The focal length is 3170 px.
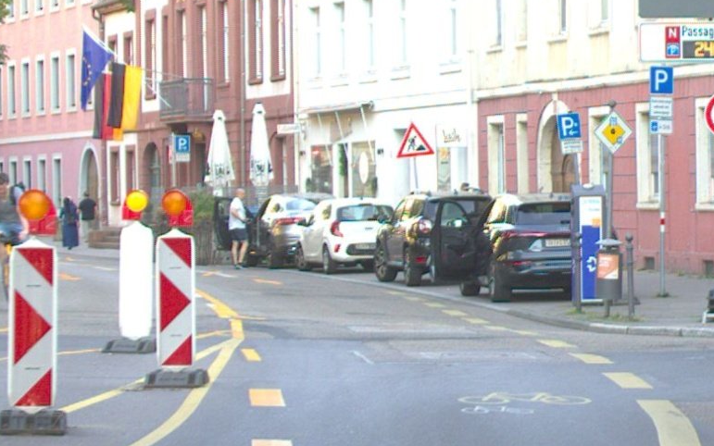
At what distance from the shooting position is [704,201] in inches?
2172

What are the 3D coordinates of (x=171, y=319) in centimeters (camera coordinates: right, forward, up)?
(-176, 3035, -92)

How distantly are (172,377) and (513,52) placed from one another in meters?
44.2

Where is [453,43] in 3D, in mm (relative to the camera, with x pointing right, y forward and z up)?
(2210, 72887, 4118)

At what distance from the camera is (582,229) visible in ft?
153

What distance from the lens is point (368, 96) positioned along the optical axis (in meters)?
79.5

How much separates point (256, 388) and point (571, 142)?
4027cm

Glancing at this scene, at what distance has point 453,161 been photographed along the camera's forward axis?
73.1m

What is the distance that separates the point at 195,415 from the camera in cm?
2092

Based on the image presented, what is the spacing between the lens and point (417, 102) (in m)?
75.8

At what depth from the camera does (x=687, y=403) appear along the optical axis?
22793 mm

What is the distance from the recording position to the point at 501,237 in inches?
1961

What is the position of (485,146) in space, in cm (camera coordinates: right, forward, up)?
(289, 7091, 170)

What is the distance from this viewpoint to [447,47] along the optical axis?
7361 cm
